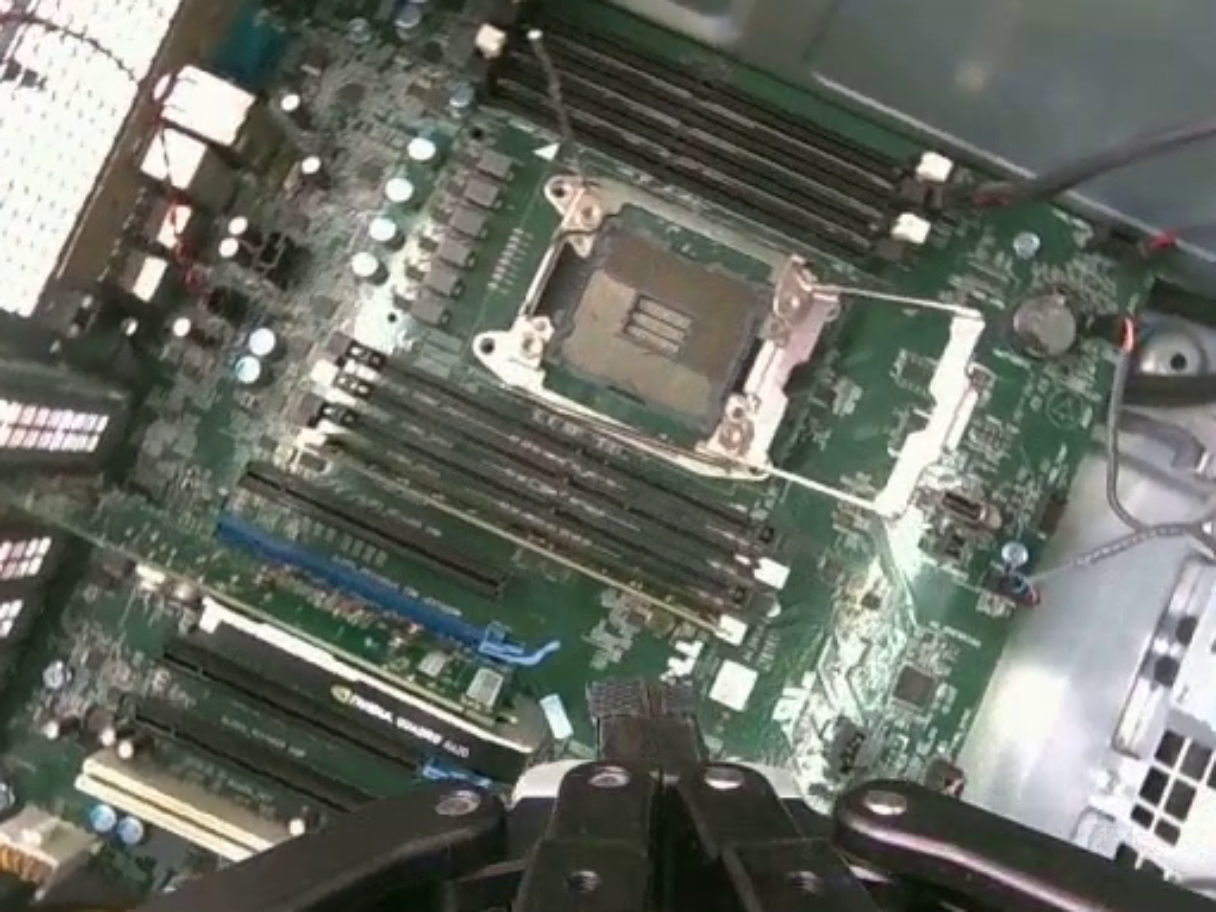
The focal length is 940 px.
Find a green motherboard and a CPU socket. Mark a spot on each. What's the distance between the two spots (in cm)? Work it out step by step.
Green motherboard: pixel (636, 379), depth ≈ 29.7 cm
CPU socket: pixel (662, 308), depth ≈ 30.0 cm
Difference across the image ≈ 2.4 cm
Depth difference = 30.0 - 29.7 = 0.3 cm
Distance = sqrt(difference across the image^2 + depth difference^2) = sqrt(2.4^2 + 0.3^2) = 2.4 cm
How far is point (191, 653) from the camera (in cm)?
29.2
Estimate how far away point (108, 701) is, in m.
0.293
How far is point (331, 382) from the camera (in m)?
0.281
